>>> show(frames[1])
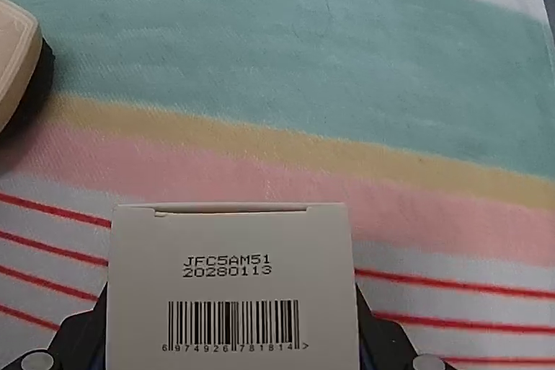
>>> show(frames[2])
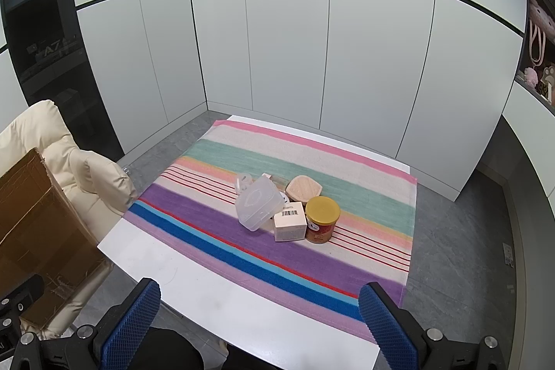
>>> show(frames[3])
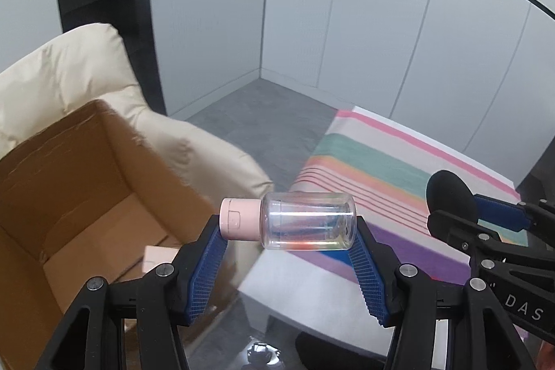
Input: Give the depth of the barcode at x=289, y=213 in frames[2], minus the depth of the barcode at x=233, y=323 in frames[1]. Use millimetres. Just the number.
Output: 313
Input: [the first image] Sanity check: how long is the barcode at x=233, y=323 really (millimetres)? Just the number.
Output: 26
